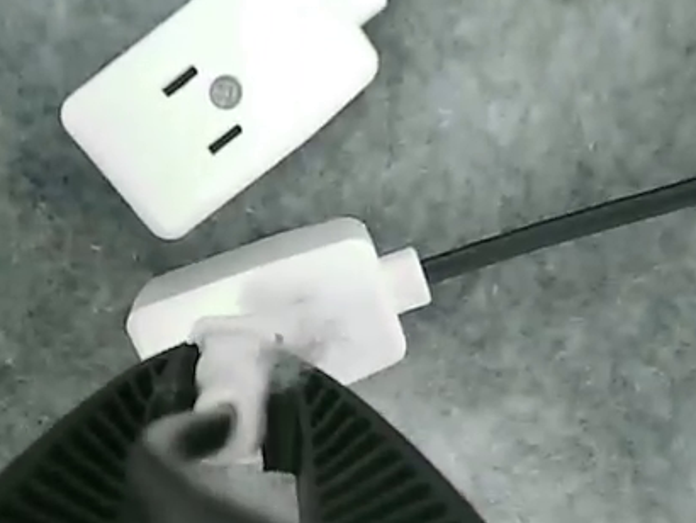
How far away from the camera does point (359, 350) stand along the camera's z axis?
0.147 m

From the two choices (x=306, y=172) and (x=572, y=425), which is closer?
(x=306, y=172)

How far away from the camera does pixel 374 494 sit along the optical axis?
0.101 m

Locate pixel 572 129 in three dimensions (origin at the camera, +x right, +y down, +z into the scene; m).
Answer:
(0.044, -0.026, 0.154)

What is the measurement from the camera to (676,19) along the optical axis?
0.489ft

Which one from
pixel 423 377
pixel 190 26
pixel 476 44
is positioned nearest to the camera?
pixel 190 26

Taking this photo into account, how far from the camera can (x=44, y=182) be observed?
0.150 meters

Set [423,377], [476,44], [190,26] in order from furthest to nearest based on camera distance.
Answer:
[423,377] → [476,44] → [190,26]

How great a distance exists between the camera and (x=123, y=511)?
9.5 centimetres

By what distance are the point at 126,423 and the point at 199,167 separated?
46 millimetres

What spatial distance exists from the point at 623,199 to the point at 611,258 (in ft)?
0.042

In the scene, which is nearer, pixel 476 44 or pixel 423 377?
pixel 476 44

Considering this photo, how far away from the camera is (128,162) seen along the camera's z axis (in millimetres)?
127

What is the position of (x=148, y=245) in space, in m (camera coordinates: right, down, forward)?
(-0.041, -0.003, 0.156)

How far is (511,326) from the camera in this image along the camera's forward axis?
0.550 feet

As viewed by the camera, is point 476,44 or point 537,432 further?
point 537,432

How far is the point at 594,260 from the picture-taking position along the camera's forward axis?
164 millimetres

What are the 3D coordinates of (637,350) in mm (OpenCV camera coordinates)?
(62, 19, 171)

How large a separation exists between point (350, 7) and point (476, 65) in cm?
3.0

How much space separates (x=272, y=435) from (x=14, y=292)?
7.4 centimetres

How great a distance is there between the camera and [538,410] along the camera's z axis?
175 millimetres

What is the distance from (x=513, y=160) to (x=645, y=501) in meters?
0.088

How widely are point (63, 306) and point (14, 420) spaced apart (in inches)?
1.22
